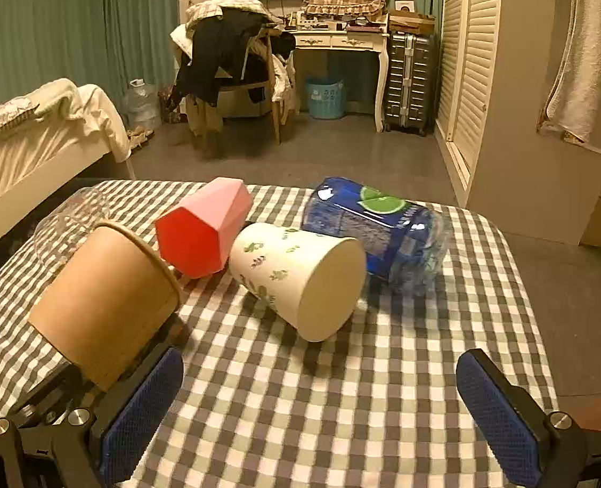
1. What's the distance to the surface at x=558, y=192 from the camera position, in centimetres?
Its depth is about 97.9 centimetres.
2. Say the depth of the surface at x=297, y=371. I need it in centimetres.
It's about 20.0 centimetres away.
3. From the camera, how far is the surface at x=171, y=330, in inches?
About 8.9 inches.
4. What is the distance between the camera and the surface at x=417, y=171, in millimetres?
Roughly 1624 millimetres.
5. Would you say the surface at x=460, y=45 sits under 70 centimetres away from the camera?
nope
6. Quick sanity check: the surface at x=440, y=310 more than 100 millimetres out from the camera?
yep
